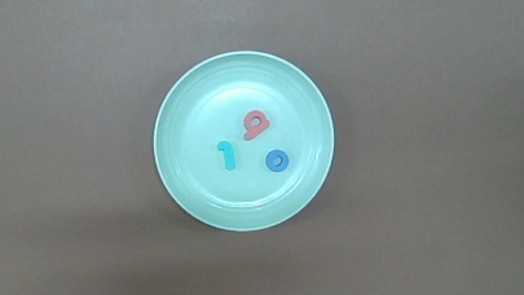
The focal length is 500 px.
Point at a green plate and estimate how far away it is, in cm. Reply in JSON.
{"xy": [241, 175], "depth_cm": 57.3}
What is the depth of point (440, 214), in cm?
59.0
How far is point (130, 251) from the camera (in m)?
0.59
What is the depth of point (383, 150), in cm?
57.7
